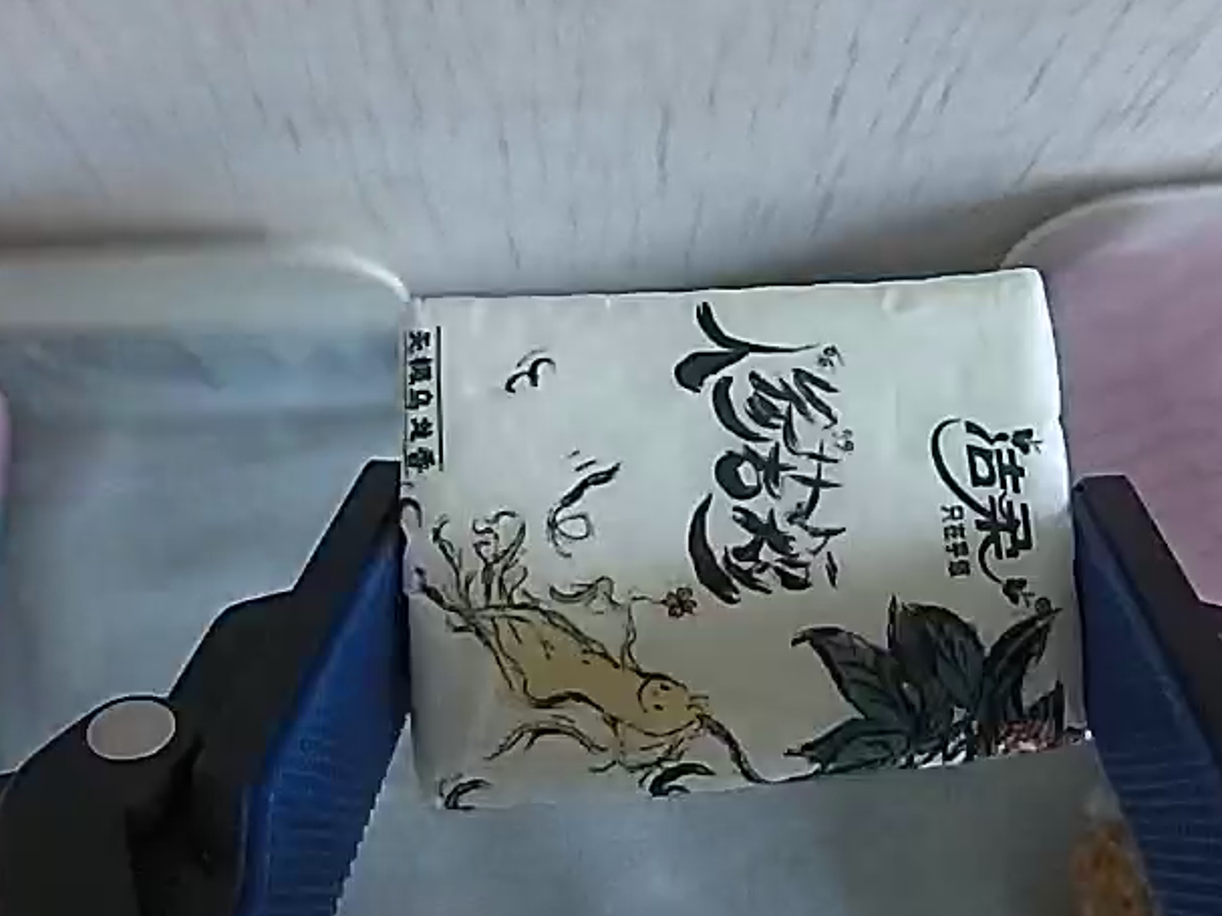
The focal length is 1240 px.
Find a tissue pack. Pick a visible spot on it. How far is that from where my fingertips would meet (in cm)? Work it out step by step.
Where the fingertips would meet: at (741, 603), depth ≈ 13.1 cm
Tissue pack: at (731, 542), depth ≈ 10.9 cm
Forward = object depth − fingertip depth = 10.9 − 13.1 = -2.2 cm
Right of the fingertips ≈ -0.1 cm
Down from the fingertips ≈ -1.1 cm
Total distance = √(forward² + right² + down²) = √((-2.2)² + (-0.1)² + (-1.1)²) = 2.5 cm
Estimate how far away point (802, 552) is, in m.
0.109
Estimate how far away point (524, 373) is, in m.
0.114
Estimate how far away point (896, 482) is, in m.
0.112
